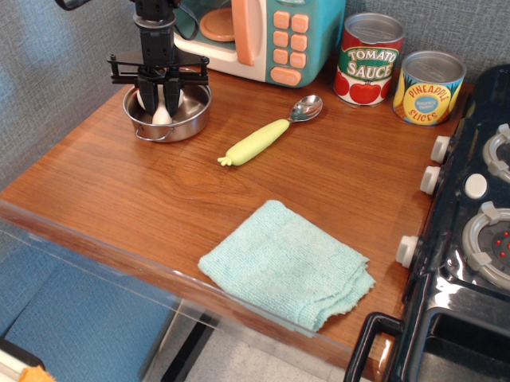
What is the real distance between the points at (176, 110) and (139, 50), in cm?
7.2
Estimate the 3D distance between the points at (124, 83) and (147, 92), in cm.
2.6
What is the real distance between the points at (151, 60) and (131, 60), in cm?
2.3
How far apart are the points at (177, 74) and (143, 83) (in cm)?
3.7
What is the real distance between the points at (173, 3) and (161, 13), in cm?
1.5
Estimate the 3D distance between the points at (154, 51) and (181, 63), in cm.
3.0
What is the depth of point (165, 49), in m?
0.478
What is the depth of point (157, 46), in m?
0.475
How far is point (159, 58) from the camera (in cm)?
48.4
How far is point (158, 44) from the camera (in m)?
0.473
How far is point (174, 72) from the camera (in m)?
0.504
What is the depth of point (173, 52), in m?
0.506
